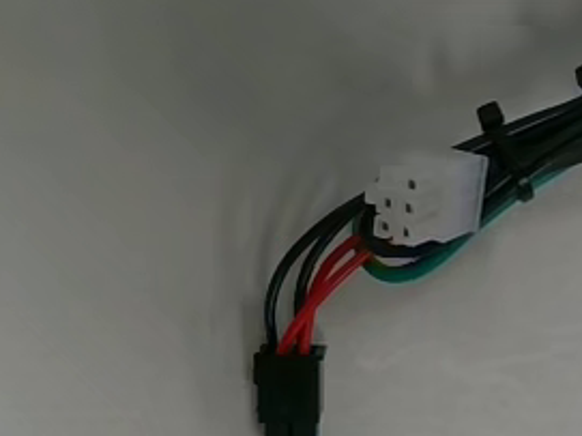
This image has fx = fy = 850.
- the small white connector aperture needed: 15 millimeters
- camera-to-small black plug at (291,402) distance: 172 millimeters
- camera depth of the small white connector: 140 millimeters
- true distance the small white connector at (419,198) to the small black plug at (291,402): 55 millimeters
